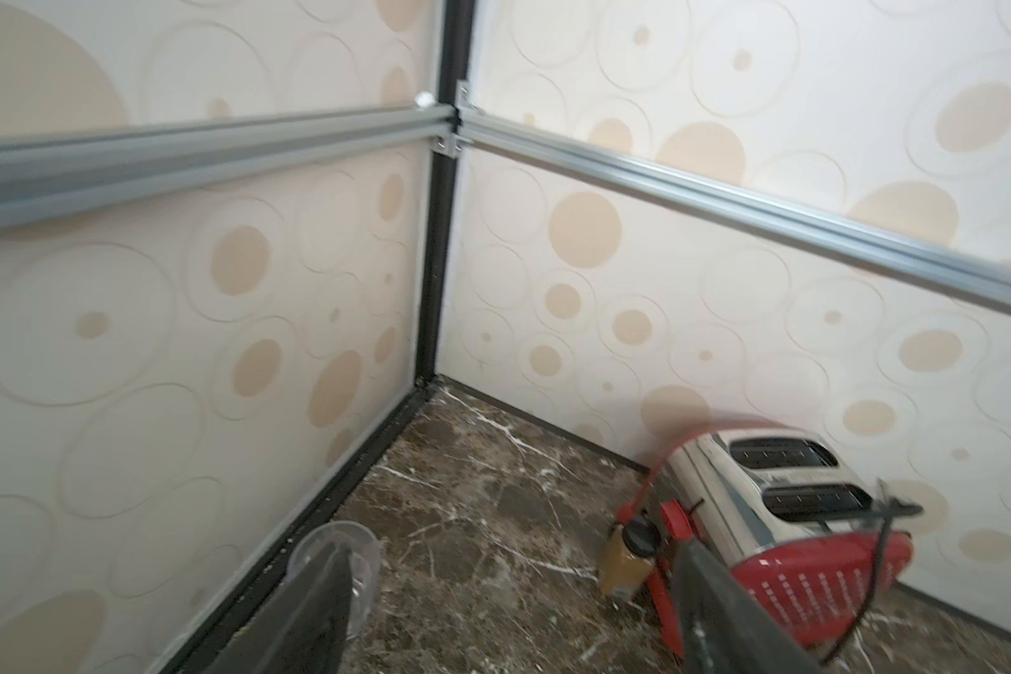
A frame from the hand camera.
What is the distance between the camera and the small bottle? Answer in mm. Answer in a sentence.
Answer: The distance from the camera to the small bottle is 479 mm.
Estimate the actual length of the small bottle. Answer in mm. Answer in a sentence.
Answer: Measured along its longest side, the small bottle is about 109 mm.
